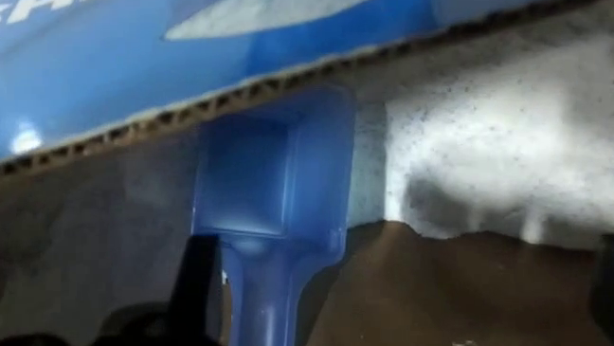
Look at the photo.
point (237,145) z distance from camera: 27.6 centimeters
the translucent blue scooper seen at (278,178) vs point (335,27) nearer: point (335,27)
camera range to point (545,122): 28.4 centimeters
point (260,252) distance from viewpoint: 26.9 centimeters
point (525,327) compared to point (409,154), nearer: point (525,327)
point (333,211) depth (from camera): 27.0 centimeters
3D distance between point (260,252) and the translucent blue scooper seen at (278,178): 3.0 centimeters
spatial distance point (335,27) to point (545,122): 19.1 centimeters
